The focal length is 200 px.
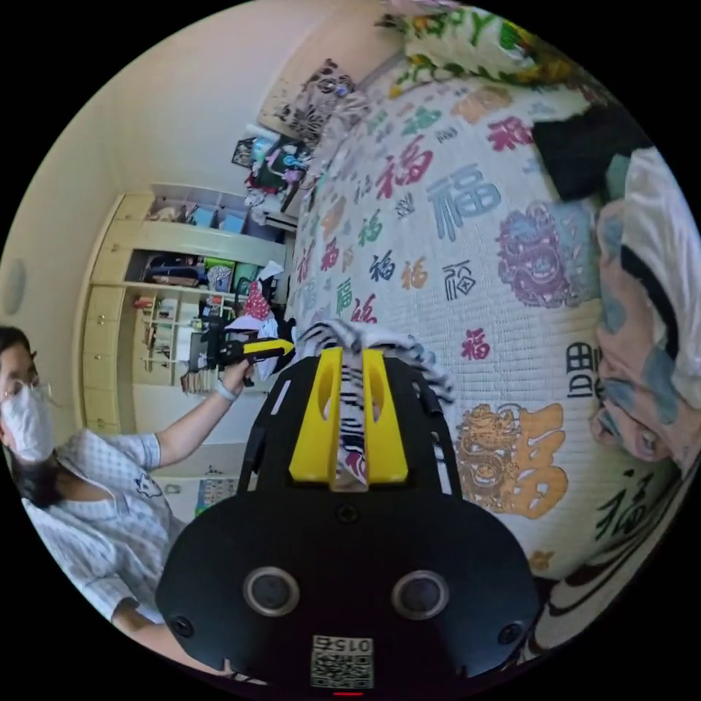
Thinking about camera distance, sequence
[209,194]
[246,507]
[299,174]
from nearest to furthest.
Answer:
1. [246,507]
2. [299,174]
3. [209,194]

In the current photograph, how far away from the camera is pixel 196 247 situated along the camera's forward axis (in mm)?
1957

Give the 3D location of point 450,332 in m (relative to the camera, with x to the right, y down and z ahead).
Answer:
(0.158, -0.037, 0.305)

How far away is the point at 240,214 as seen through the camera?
91.40 inches

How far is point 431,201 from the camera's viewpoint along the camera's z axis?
13.20 inches

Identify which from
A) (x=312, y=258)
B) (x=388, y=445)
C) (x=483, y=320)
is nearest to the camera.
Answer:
(x=388, y=445)

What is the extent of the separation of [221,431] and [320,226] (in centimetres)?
315.0

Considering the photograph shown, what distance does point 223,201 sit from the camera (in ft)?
6.594

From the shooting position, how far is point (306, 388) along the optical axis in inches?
3.53

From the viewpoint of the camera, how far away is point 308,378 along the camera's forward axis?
9.5 cm

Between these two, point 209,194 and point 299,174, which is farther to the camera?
point 209,194

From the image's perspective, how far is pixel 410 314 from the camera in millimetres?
373

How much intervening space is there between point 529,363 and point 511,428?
0.089 meters

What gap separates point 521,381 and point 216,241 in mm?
3143

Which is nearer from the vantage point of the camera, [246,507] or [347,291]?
[246,507]

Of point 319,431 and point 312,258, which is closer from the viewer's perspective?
point 319,431

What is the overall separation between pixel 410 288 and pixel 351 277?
0.227 m

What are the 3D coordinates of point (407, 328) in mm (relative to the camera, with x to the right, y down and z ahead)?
(106, -52, 375)

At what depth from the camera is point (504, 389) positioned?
0.230 metres

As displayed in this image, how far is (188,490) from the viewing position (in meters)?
1.405

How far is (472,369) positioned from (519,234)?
0.715ft

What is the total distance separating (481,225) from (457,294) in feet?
0.418

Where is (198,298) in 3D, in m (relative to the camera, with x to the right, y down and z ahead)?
(-2.042, -0.768, 2.236)
